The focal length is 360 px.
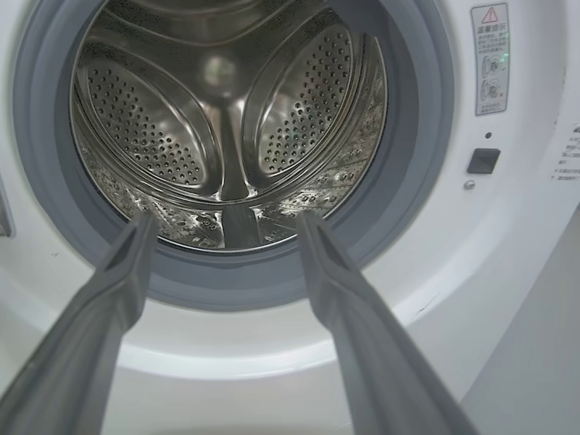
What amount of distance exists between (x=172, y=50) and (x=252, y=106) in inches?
6.62

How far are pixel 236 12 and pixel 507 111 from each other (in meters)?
0.423

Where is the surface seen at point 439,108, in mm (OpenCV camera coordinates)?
(114, -85, 291)

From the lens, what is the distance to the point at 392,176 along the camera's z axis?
34.0 cm

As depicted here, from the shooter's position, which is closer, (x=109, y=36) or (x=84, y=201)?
(x=84, y=201)

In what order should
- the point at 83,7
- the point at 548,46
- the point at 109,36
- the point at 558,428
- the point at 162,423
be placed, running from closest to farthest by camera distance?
the point at 83,7, the point at 548,46, the point at 162,423, the point at 109,36, the point at 558,428

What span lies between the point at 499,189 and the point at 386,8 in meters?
0.187

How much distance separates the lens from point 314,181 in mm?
704

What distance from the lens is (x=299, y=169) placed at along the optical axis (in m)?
0.732

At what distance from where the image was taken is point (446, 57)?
10.74 inches

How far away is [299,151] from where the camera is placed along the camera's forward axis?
726mm

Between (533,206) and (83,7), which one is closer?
(83,7)

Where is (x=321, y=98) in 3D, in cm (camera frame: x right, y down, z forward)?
(5.8, -22.4, 67.8)

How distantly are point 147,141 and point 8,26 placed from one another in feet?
1.477

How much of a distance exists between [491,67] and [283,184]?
0.487m

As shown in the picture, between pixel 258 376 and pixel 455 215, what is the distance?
262 millimetres

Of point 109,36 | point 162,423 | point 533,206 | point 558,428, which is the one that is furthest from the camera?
point 558,428

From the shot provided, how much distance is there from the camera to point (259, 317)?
15.12 inches

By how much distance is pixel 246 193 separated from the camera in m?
0.731

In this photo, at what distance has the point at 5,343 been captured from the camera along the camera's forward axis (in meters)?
0.313

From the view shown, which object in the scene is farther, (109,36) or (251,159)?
(251,159)

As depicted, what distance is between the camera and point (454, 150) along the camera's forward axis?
1.046ft

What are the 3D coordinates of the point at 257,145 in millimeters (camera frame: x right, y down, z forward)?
(-63, -141, 690)
